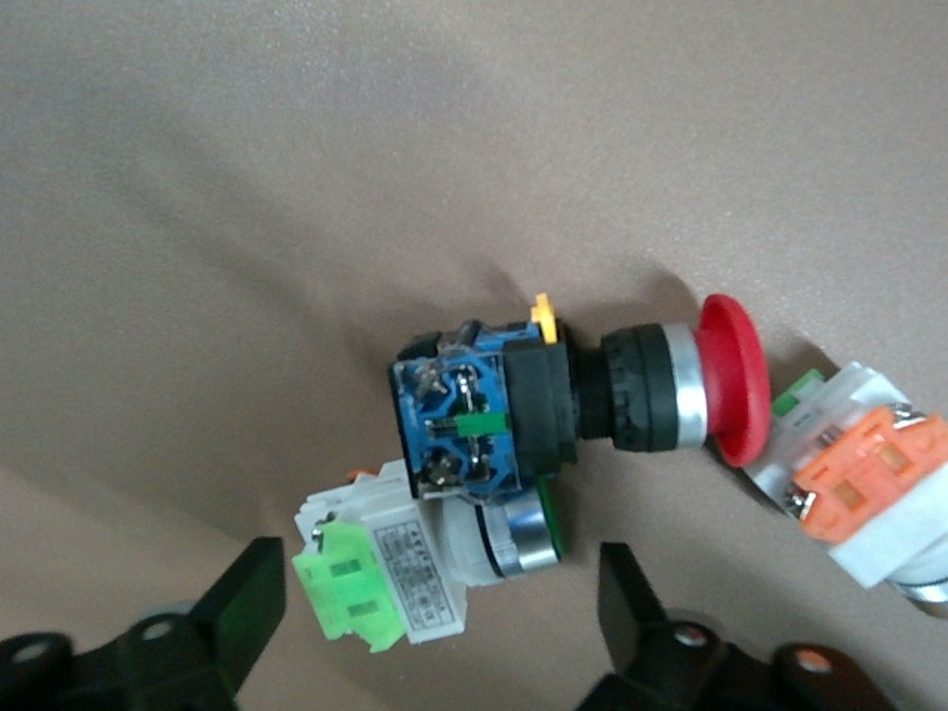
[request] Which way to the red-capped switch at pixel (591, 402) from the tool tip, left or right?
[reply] right
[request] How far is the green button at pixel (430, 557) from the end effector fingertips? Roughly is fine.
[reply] 0.04 m
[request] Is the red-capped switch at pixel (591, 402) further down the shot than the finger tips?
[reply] no
